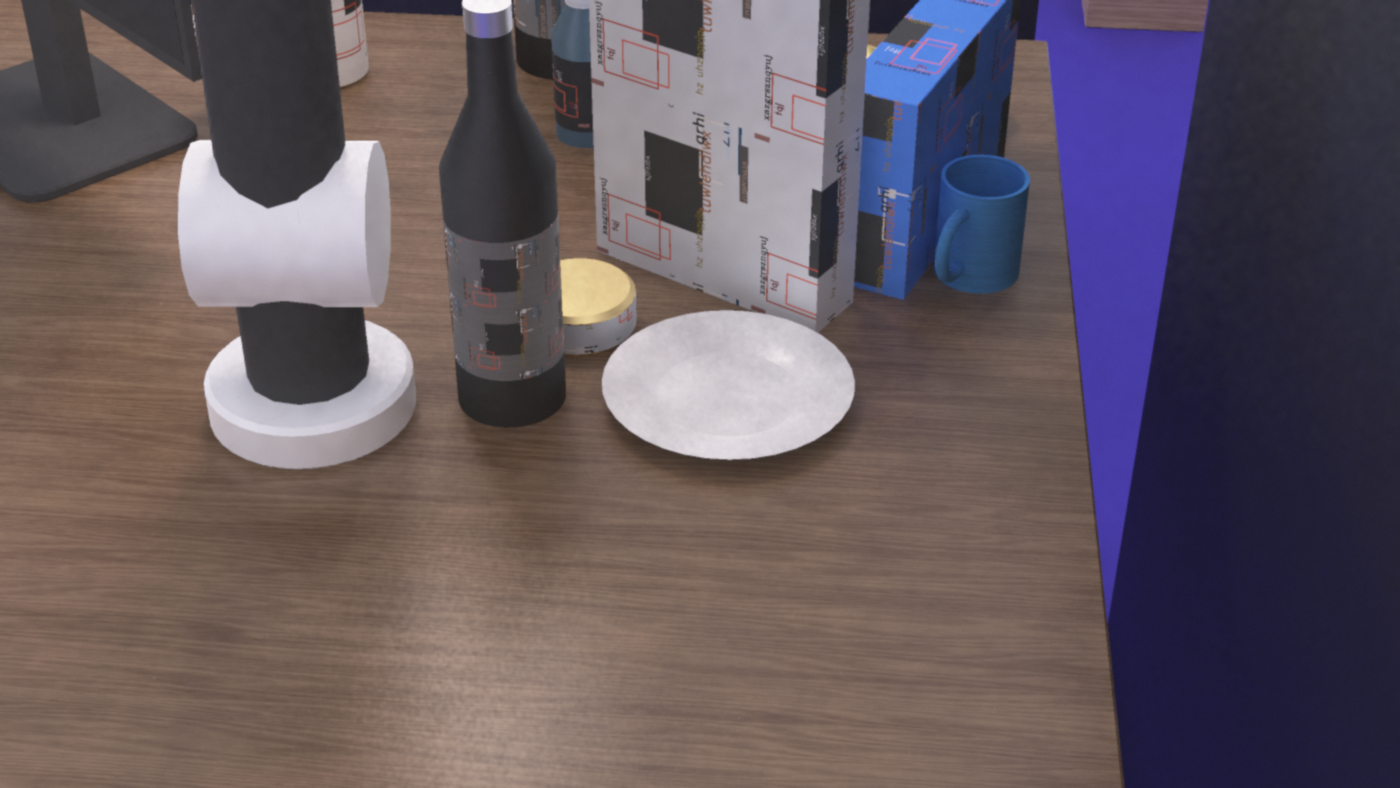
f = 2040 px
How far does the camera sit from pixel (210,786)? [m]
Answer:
1.14 m
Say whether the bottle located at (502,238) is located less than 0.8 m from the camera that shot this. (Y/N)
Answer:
N
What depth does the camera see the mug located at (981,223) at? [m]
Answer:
1.50 m
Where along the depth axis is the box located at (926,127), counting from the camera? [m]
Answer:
1.47 m
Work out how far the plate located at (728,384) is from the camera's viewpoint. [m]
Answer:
1.44 m
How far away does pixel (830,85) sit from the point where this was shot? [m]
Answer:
1.38 m
